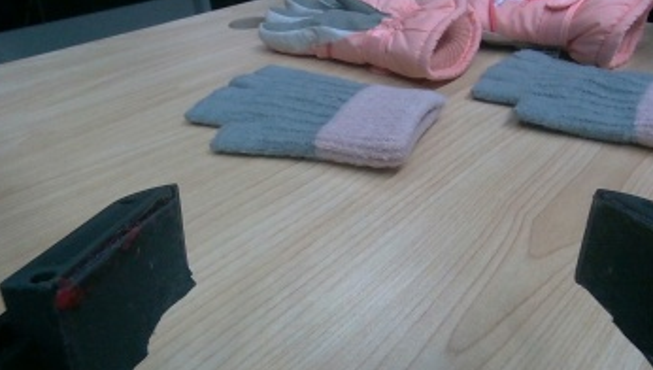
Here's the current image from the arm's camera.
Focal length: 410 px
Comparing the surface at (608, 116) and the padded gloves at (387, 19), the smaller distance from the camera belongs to the surface at (608, 116).
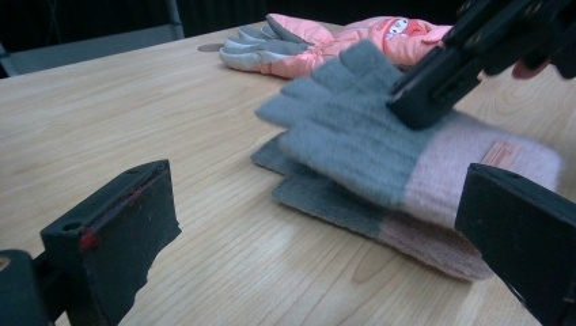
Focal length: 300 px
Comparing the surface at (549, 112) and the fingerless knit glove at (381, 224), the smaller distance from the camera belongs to the fingerless knit glove at (381, 224).
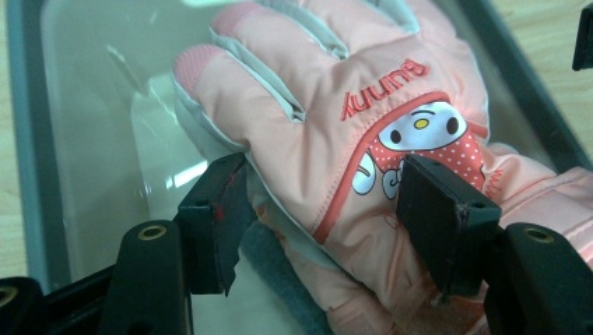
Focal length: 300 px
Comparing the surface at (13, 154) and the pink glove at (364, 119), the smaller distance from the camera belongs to the pink glove at (364, 119).
